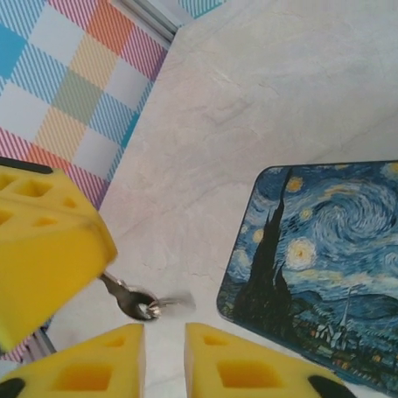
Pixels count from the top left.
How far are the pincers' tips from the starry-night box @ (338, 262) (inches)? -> Around 6.3 inches, I'd say.
